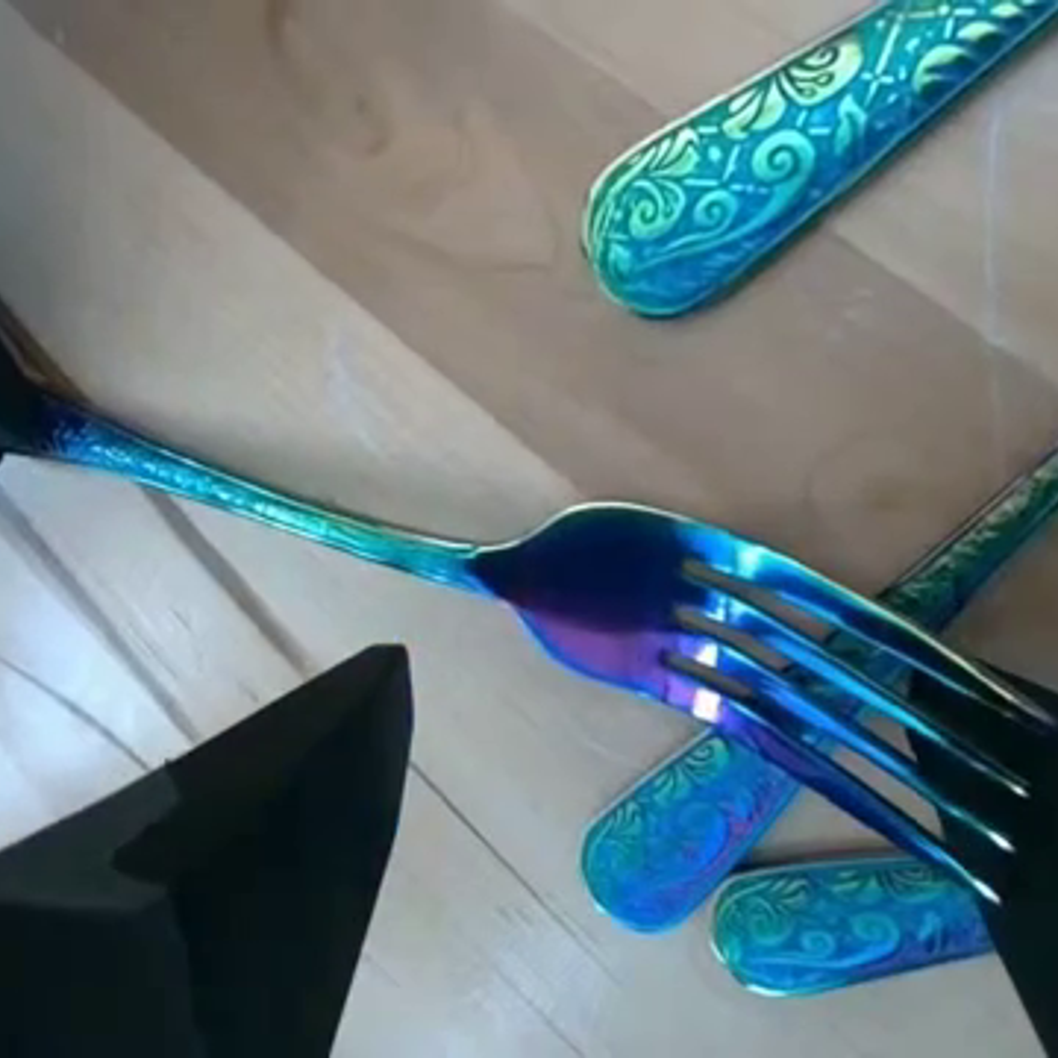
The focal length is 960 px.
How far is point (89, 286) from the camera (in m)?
0.157
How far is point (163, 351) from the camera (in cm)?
15.1
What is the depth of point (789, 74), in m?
0.097
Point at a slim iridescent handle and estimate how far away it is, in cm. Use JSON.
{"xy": [700, 201], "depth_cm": 10.3}
